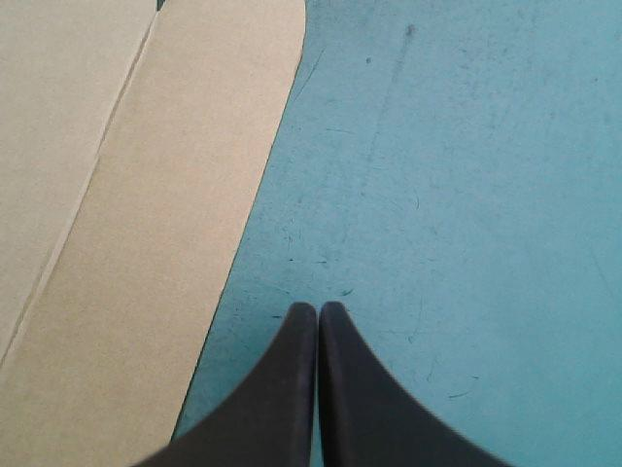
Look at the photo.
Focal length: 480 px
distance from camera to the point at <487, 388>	28.1 cm
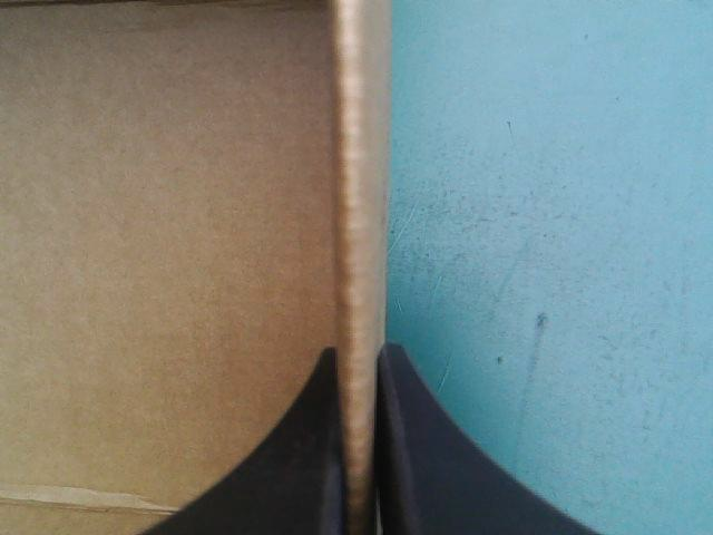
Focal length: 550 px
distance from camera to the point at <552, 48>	41.5 cm
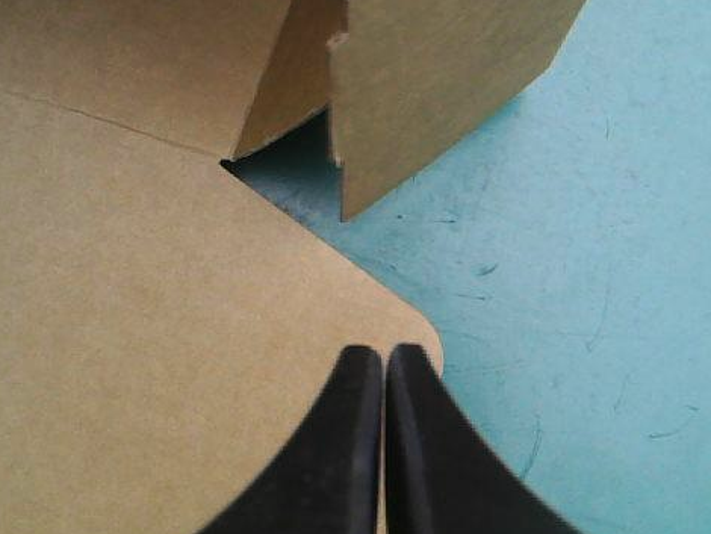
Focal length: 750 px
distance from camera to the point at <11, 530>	27.1 cm
